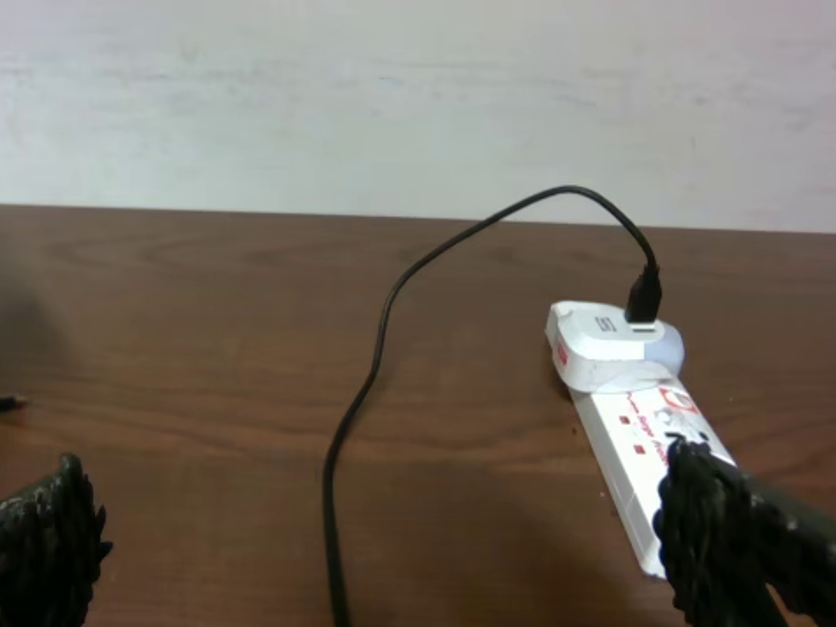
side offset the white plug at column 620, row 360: right by 144 mm
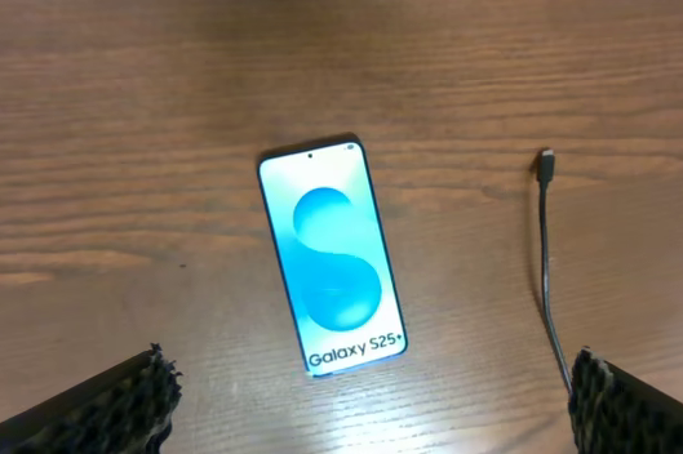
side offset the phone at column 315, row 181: left by 42 mm
